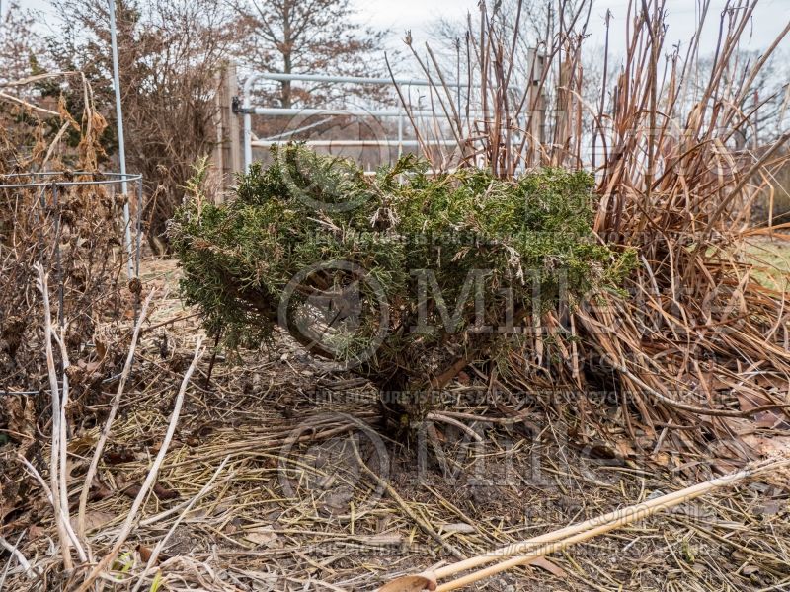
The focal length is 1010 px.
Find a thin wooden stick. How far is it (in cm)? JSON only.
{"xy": [54, 419], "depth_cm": 157.0}
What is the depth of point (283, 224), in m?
1.700
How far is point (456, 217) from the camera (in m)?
1.667
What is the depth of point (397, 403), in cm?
194.1
